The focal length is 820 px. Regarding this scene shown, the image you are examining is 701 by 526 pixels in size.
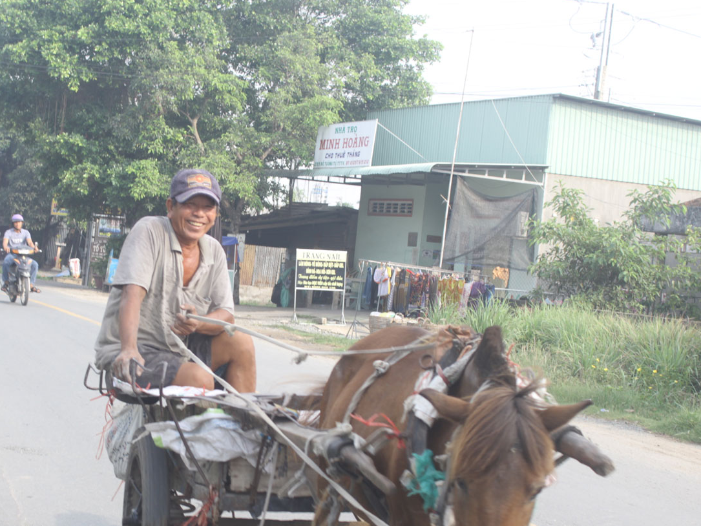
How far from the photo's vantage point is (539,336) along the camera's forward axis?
40.1ft

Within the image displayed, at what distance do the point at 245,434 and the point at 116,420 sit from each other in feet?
4.08

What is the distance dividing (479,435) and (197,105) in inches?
874

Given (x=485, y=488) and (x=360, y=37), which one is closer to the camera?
(x=485, y=488)

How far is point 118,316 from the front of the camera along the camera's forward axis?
155 inches

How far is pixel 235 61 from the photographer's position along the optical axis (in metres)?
25.8

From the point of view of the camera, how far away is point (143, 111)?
900 inches

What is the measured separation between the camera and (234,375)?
431cm

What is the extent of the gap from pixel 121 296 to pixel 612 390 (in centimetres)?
781

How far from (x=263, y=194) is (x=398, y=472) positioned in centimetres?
2302

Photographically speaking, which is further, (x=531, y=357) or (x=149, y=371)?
(x=531, y=357)

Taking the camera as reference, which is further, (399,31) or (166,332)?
(399,31)

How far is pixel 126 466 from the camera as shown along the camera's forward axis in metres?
4.03

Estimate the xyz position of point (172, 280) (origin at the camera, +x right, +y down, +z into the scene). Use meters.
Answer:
(-0.91, 0.09, 4.13)

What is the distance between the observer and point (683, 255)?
48.2 ft

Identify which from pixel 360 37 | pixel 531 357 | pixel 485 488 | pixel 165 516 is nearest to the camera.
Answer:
pixel 485 488

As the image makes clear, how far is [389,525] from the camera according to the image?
2957 mm

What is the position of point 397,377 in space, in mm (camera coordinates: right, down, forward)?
(181, 442, 3160)

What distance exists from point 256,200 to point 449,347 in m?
21.3

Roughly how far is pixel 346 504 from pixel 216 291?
161cm

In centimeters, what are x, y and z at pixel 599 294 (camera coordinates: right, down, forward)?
(445, 58, 1494)

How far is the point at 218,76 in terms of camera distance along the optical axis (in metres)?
22.6

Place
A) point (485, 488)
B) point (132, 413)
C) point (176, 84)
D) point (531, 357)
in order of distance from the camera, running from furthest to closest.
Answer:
point (176, 84) > point (531, 357) > point (132, 413) > point (485, 488)
